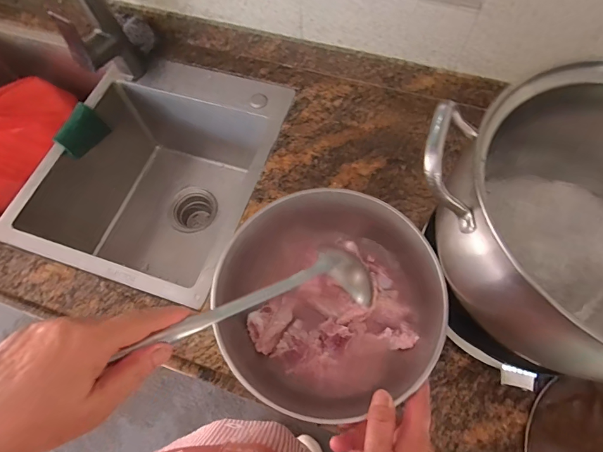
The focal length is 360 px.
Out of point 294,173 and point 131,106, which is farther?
point 131,106

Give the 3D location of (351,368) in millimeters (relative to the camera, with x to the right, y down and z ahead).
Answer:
(59, 169, 425)

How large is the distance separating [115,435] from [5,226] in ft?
2.920

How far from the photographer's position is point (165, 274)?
2.488 feet

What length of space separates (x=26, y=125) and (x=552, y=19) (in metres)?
1.027

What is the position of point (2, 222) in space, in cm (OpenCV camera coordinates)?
(-49.6, -0.6, 59.4)

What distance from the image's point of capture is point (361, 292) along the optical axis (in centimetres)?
39.8

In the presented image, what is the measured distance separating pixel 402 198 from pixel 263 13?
1.323ft

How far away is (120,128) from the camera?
741mm

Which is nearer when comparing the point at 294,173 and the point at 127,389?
the point at 127,389

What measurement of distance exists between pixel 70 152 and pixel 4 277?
0.835ft

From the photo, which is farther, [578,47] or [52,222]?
[52,222]

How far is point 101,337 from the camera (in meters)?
0.257

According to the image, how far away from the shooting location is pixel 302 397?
42.4 centimetres

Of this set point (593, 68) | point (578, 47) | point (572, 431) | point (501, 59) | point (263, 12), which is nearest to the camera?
point (593, 68)

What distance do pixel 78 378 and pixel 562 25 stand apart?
2.171 ft

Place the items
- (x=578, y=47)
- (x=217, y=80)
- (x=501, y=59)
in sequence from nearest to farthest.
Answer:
(x=578, y=47) → (x=501, y=59) → (x=217, y=80)

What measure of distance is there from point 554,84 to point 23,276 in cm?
72.3

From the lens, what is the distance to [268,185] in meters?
0.588

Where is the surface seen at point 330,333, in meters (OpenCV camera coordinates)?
(0.036, 0.132, 0.435)

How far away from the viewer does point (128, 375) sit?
27.3cm

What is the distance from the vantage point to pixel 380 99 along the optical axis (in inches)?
25.81

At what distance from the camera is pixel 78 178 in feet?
2.314
